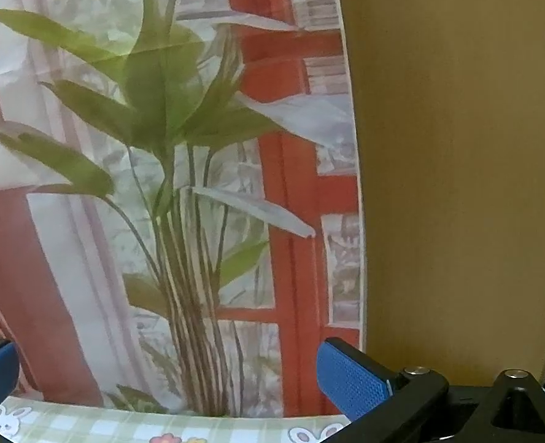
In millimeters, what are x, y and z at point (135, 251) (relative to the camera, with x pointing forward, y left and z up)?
(543, 166, -37)

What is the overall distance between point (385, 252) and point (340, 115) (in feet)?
0.711

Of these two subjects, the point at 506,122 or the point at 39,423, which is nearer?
the point at 506,122

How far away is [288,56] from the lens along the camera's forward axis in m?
0.465

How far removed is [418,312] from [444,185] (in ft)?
0.598

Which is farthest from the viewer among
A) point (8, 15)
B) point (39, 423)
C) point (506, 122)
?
point (39, 423)

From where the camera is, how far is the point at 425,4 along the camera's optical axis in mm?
470

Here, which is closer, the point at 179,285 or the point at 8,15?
the point at 8,15

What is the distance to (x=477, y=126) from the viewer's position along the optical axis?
0.519m

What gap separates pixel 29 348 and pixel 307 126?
51.6 centimetres

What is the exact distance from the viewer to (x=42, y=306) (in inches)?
22.75

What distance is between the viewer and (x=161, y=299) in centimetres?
57.1

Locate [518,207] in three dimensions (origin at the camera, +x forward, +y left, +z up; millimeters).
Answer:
(541, -325, 19)

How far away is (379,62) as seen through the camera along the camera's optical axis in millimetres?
516

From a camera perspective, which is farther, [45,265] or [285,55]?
[45,265]

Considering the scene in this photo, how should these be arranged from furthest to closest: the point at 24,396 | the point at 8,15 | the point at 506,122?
1. the point at 24,396
2. the point at 506,122
3. the point at 8,15

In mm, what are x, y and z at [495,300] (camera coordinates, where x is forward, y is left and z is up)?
(587, -319, -104)

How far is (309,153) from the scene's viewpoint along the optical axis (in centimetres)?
50.2

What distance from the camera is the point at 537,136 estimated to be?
500 millimetres

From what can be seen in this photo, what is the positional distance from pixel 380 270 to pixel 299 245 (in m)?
0.152

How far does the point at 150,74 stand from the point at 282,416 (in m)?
0.495

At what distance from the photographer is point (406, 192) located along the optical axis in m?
0.584

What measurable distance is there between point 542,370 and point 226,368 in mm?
482
